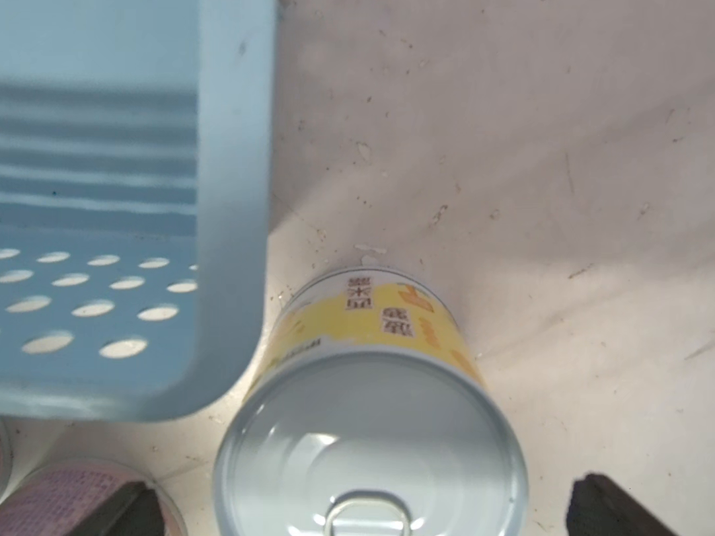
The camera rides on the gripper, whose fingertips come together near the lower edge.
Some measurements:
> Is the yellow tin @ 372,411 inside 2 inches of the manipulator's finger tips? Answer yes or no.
Yes.
